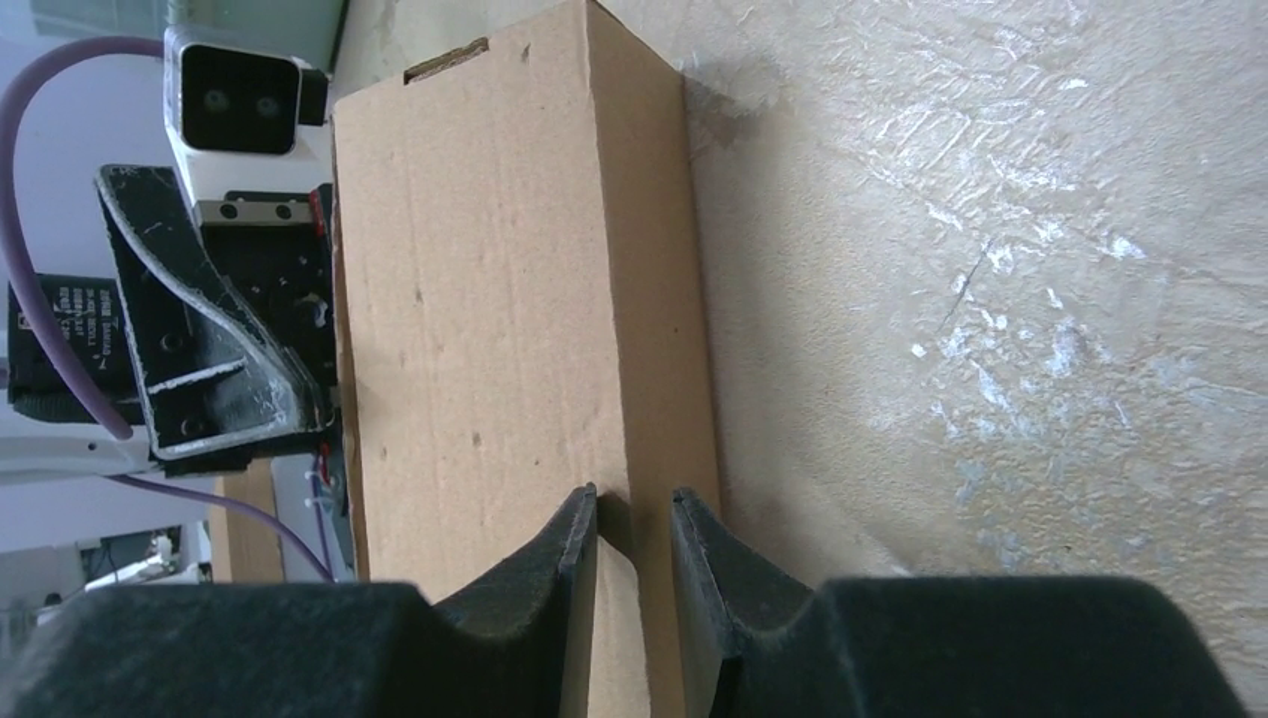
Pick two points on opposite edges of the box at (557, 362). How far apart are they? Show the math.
Real size: about 11.6 cm
Edges: (342, 380), (706, 350)
Size in pixels = sqrt((706 - 342)^2 + (380 - 350)^2) = 365 px
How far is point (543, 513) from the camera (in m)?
0.16
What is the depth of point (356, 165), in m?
0.19
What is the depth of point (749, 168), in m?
0.17
